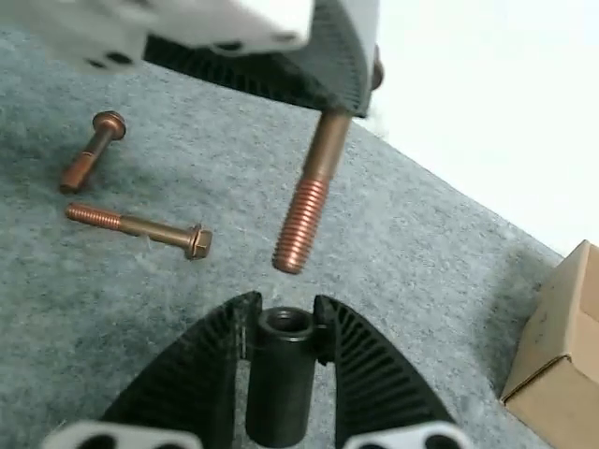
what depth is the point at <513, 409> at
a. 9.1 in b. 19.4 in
a
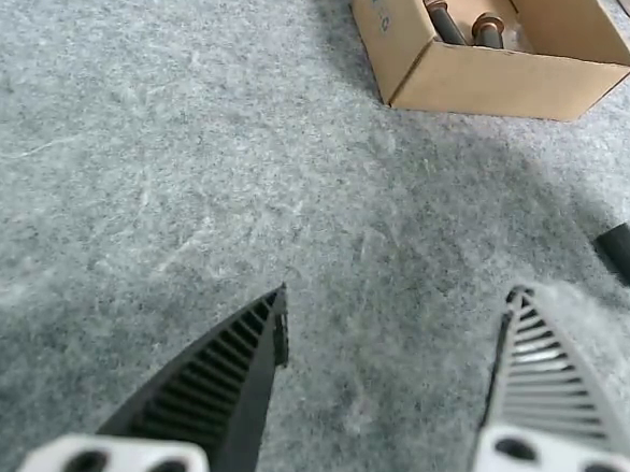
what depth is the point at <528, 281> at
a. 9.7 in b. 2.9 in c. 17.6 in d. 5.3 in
a
